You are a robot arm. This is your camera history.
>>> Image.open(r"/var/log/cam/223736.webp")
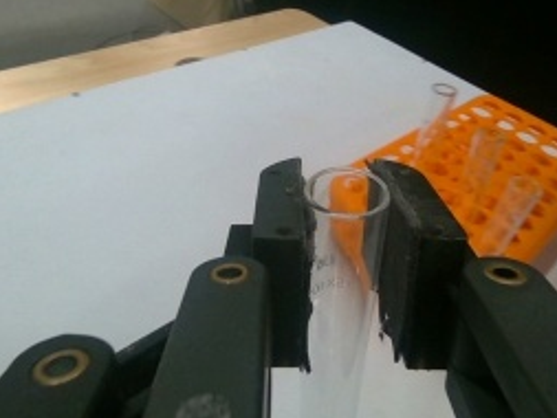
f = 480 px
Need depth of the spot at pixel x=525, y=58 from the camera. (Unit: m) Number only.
1.00
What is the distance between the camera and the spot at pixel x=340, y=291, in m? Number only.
0.09
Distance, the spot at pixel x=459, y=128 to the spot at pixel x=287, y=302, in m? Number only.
0.36
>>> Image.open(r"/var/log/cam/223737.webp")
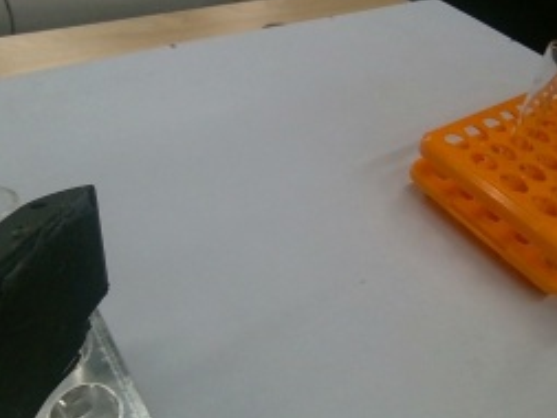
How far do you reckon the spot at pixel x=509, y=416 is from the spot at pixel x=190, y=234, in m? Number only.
0.19
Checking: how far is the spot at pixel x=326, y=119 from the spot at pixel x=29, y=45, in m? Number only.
0.28
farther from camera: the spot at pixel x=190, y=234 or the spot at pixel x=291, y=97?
spot at pixel x=291, y=97
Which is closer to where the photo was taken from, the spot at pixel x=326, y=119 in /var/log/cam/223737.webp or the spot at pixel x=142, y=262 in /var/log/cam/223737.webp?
spot at pixel x=142, y=262 in /var/log/cam/223737.webp
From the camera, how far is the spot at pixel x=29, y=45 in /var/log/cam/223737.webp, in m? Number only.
0.44
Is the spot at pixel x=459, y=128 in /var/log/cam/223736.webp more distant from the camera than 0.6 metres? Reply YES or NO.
NO.
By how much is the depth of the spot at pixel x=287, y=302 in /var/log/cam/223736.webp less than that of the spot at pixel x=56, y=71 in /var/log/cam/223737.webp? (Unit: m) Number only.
0.30
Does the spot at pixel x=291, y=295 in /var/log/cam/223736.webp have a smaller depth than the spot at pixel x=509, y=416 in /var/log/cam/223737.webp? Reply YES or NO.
YES.
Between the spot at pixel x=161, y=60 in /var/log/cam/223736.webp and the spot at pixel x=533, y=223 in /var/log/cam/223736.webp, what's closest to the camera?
spot at pixel x=533, y=223 in /var/log/cam/223736.webp
